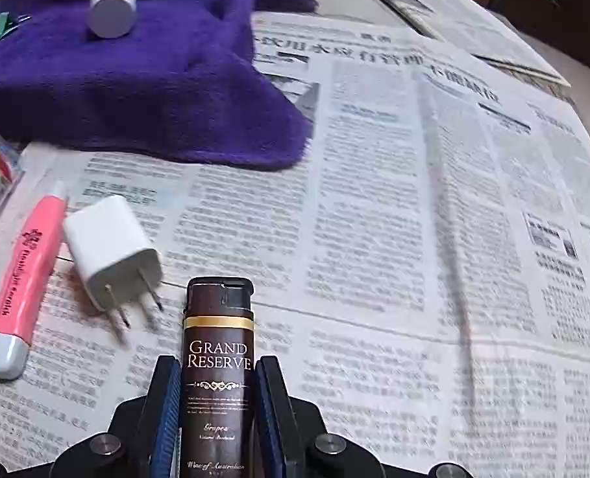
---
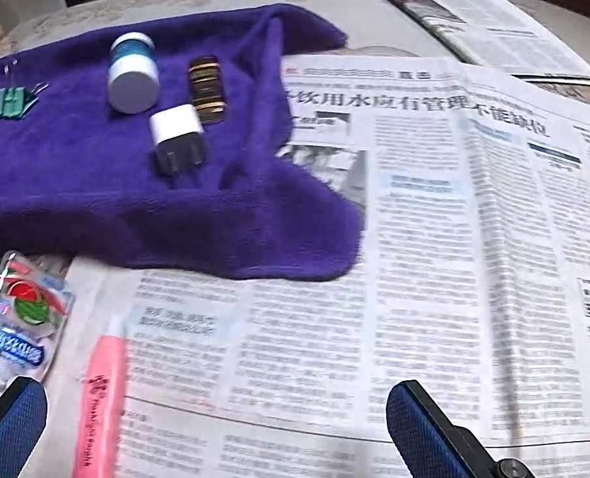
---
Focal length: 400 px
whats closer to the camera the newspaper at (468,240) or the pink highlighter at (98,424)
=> The pink highlighter is closest.
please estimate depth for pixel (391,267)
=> Close to 18.1 cm.
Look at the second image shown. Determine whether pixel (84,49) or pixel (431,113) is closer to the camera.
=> Pixel (431,113) sits closer.
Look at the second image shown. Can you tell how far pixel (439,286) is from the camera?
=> About 17.5 cm.
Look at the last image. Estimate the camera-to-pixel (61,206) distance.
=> 16.4 cm or so.
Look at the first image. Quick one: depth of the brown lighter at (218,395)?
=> It's about 10.6 cm away.
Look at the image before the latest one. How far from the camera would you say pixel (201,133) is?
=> I'd say 17.4 cm.
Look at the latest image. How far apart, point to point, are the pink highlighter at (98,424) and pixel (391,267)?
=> Somewhere around 14.3 cm.
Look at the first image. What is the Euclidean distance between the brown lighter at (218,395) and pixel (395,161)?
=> Approximately 14.6 cm.
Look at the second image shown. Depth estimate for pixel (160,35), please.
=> Looks like 28.9 cm.
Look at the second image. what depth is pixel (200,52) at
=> Close to 29.4 cm.
